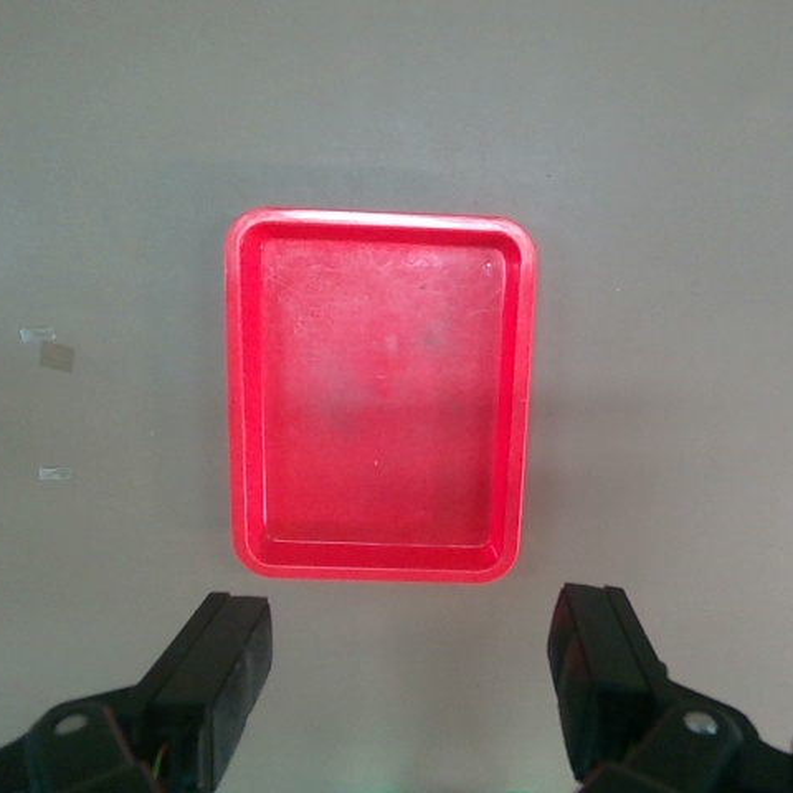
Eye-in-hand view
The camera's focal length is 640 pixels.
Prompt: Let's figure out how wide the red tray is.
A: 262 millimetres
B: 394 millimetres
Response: A: 262 millimetres

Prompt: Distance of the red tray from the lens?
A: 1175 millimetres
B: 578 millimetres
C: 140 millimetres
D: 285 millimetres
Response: B: 578 millimetres

